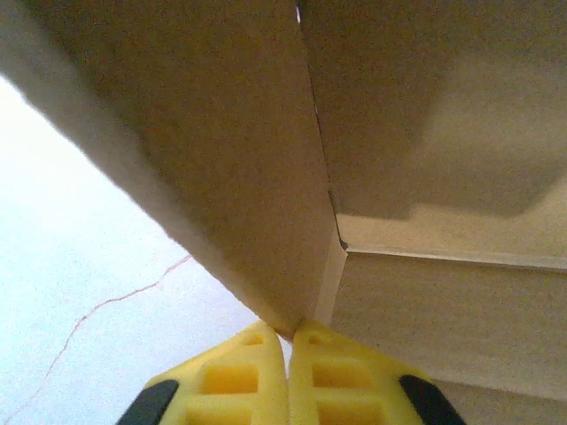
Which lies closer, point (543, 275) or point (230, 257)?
point (230, 257)

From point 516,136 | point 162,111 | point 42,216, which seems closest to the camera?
point 162,111

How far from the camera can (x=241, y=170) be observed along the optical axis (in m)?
0.065

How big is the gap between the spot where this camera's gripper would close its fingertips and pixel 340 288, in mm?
59

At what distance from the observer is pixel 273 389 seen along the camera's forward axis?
61 millimetres

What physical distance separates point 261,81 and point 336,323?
10.2 centimetres

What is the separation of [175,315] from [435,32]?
14.4 centimetres

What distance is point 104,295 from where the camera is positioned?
17.0cm

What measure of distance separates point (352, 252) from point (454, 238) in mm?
42

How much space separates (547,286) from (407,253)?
0.052 metres

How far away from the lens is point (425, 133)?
0.102 metres

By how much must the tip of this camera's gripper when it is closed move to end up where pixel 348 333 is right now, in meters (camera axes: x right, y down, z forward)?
(0.024, 0.013, 0.043)

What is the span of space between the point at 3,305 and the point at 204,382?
17.6cm

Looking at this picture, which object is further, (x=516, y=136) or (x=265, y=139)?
(x=516, y=136)

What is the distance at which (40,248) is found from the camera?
0.196m

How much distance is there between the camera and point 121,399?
141mm

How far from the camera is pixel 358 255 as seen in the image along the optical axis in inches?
6.07

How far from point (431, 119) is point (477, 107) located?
0.46 inches

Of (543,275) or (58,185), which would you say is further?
(58,185)

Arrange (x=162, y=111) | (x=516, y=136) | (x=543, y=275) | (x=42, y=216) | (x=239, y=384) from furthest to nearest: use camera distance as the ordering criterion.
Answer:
(x=42, y=216)
(x=543, y=275)
(x=516, y=136)
(x=239, y=384)
(x=162, y=111)

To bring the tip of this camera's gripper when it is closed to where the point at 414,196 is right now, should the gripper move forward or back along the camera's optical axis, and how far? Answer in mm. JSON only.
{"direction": "forward", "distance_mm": 28}

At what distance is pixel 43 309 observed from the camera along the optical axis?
0.566 feet

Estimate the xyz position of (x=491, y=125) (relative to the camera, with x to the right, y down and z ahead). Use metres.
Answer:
(0.057, -0.024, 0.095)

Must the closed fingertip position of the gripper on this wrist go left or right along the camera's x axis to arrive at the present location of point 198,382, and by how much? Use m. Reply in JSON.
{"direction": "left", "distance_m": 0.017}

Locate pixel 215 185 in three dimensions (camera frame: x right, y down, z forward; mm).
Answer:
(-11, -4, 57)

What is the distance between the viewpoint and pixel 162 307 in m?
0.160

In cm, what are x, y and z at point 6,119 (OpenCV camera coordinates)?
(-22.4, -7.4, 27.9)
